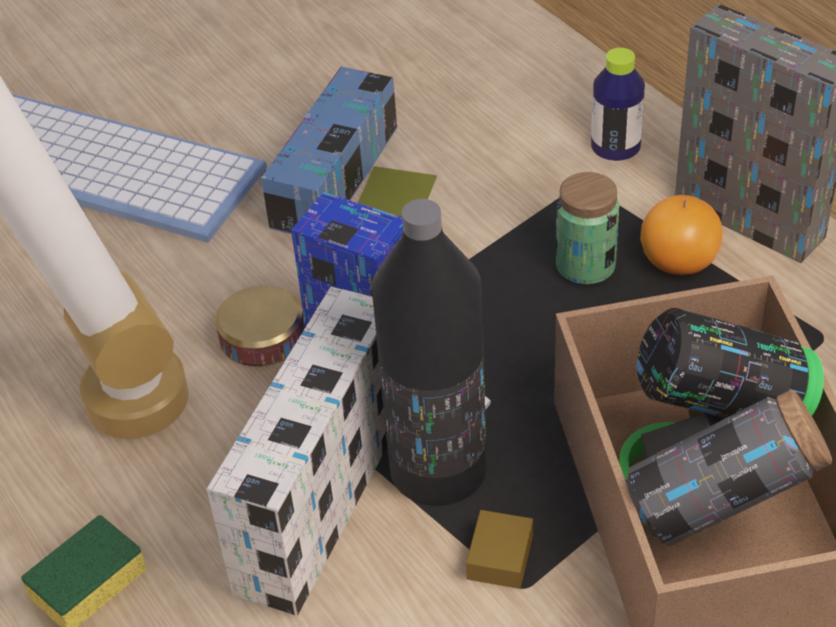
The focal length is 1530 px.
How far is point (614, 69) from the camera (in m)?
1.604
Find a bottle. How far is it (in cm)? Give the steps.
Pixel: (617, 108)
Edges: (615, 160), (620, 48)
Span in pixels = sqrt((620 - 615)^2 + (160 - 48)^2) = 112 px
Real span: about 12.7 cm
Distance = focal length * real span / span in pixels = 1530 * 12.7 / 112 = 173.5 cm
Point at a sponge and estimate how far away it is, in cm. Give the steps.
Pixel: (84, 572)
Edges: (41, 608), (126, 537)
Span in pixels = sqrt((126 - 41)^2 + (608 - 537)^2) = 111 px
Real span: about 9.1 cm
Distance = focal length * real span / span in pixels = 1530 * 9.1 / 111 = 125.4 cm
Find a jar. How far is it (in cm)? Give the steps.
Pixel: (727, 468)
Edges: (638, 513), (816, 424)
Span in pixels = sqrt((816 - 638)^2 + (513 - 424)^2) = 199 px
Real span: about 15.2 cm
Distance = focal length * real span / span in pixels = 1530 * 15.2 / 199 = 116.9 cm
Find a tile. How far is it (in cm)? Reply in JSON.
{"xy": [395, 188], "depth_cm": 165.7}
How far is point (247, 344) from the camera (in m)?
1.464
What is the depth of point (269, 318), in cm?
148.4
